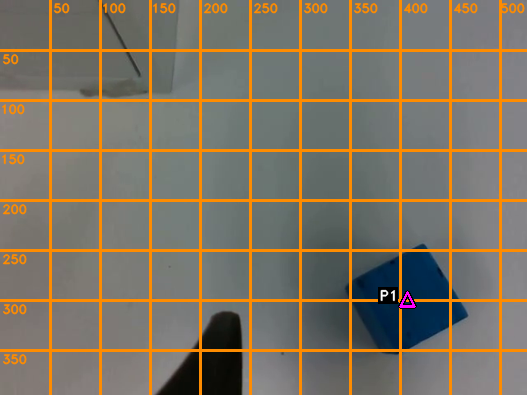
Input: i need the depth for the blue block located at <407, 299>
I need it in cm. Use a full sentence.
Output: The z-distance from the camera to the blue block located at <407, 299> is 30.2 centimeters.
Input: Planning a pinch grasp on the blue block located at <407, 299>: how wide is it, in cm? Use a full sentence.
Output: The width across the blue block located at <407, 299> works out to 6.2 centimeters.
